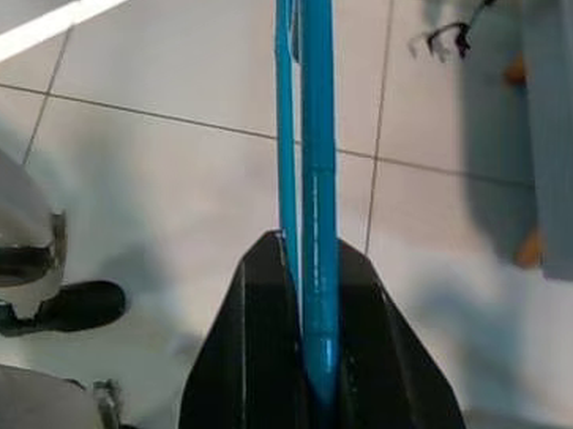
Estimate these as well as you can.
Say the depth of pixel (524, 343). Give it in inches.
Around 37.2 inches
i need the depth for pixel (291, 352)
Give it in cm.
Around 7.3 centimeters
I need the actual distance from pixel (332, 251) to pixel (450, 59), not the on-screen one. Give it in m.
Around 1.074 meters
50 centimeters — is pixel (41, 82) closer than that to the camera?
No
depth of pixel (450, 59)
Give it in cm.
Around 107.2 centimeters
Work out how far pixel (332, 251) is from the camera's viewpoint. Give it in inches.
Around 2.6 inches
